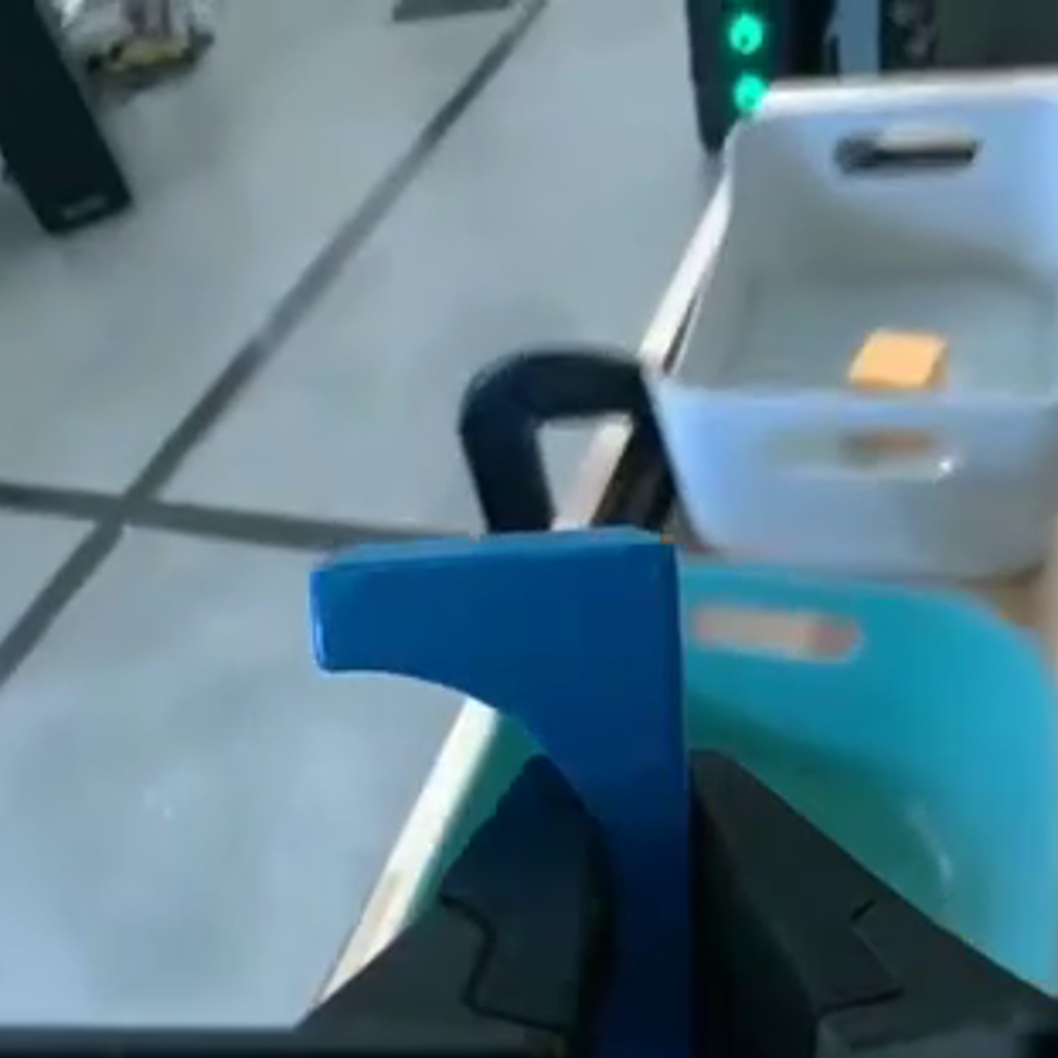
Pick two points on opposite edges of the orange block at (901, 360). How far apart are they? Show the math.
Actual span ≈ 3.2 cm
Edges: (852, 360), (944, 360)
Span in the image = 944 - 852 = 92 px
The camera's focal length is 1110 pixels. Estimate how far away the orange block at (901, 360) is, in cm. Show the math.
Depth = focal length * actual span / span in the image = 1110 * 3.2 / 92 = 38.6 cm
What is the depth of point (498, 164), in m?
2.546
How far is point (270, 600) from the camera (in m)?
1.698
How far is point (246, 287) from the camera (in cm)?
240.8
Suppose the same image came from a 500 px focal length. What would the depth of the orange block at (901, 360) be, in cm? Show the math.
Depth = focal length * actual span / span in the image = 500 * 3.2 / 92 = 17.4 cm
